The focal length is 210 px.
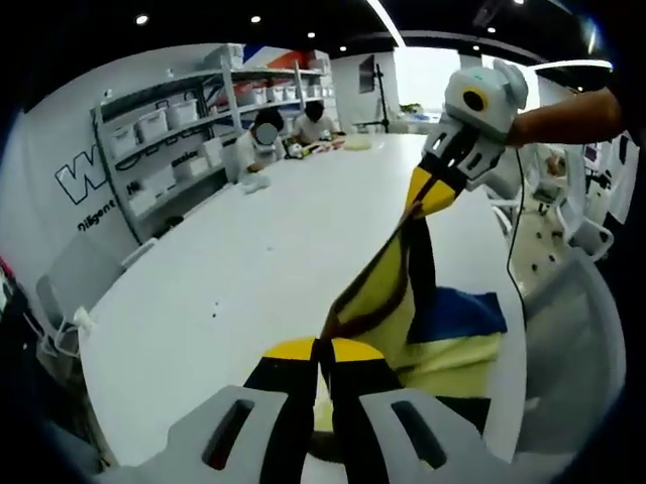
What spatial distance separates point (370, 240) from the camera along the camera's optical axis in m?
0.512

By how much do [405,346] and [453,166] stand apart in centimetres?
25.9

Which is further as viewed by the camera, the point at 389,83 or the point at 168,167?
the point at 389,83

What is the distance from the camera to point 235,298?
0.415m

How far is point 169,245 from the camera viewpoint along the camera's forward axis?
66.2 cm

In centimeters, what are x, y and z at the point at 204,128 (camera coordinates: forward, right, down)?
(222.4, -164.1, -150.7)

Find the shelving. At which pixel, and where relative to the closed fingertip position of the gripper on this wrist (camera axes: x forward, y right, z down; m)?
(163,131), offset (1.178, -1.470, -1.035)

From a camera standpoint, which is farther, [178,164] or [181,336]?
[178,164]

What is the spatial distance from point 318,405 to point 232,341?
0.194m

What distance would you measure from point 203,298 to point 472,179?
53.5 cm

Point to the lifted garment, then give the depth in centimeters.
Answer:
(390, 282), 14.8 centimeters

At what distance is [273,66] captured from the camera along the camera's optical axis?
2.861m

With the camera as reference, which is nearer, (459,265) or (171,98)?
(459,265)

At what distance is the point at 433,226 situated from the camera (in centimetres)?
51.8

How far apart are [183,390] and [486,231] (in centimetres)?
77.1

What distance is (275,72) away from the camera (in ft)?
7.842

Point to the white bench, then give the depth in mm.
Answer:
[232, 272], 485 mm

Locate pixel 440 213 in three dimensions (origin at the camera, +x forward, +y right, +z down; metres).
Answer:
(0.561, 0.330, -0.082)

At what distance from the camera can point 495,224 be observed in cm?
47.8

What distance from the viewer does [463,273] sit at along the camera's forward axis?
1.228 ft
